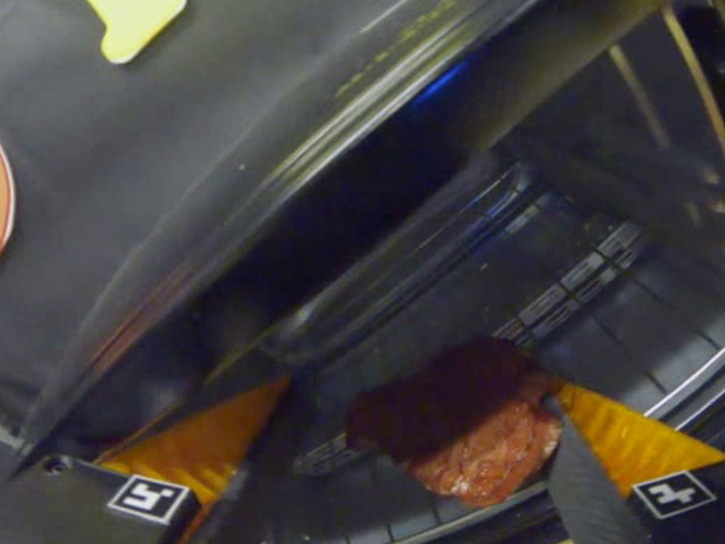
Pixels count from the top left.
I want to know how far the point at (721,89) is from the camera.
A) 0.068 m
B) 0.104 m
A) 0.068 m

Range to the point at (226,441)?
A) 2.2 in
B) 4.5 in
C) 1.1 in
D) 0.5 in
B) 4.5 in

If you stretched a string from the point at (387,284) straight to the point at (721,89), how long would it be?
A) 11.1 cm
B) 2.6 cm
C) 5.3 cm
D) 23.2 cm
D) 23.2 cm

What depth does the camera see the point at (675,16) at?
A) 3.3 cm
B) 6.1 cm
B) 6.1 cm

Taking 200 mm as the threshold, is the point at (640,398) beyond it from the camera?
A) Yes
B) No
B) No

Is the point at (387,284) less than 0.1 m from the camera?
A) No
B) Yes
A) No

